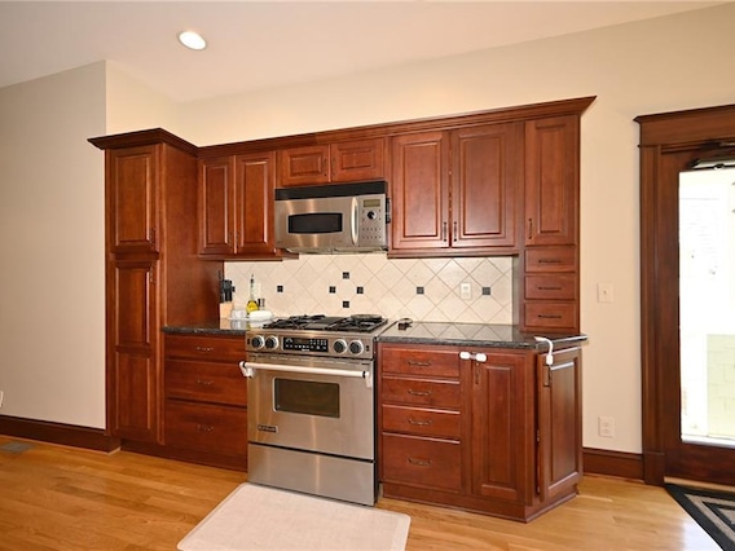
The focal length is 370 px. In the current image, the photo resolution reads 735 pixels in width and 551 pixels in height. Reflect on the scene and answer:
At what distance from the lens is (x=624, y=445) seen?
8.17 feet

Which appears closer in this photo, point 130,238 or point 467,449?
point 467,449

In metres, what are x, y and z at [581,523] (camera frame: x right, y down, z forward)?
(1.16, 1.35, 2.05)

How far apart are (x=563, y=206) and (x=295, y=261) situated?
2076 mm

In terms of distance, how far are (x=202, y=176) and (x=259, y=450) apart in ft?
7.17

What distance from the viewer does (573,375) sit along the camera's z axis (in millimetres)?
2284

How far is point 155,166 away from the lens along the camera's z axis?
2.73 m

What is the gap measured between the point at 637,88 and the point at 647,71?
11 centimetres

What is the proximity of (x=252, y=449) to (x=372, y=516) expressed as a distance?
89 cm

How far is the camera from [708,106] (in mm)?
2358

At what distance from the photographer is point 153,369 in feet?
8.98

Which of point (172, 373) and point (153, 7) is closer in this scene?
point (153, 7)

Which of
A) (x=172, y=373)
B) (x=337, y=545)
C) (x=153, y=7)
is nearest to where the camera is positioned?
(x=337, y=545)

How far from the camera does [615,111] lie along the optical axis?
2524 mm

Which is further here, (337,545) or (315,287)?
(315,287)

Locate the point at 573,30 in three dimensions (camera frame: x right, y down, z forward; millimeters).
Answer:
(1404, -1673, 2575)

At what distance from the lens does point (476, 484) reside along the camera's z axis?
6.96 feet

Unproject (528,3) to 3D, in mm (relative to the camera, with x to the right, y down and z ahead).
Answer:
(988, -1677, 2317)

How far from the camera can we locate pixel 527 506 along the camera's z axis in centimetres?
205

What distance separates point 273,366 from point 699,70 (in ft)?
10.8

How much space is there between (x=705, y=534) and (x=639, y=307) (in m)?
1.24

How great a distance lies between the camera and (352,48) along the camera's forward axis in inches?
108

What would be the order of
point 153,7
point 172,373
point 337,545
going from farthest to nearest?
1. point 172,373
2. point 153,7
3. point 337,545
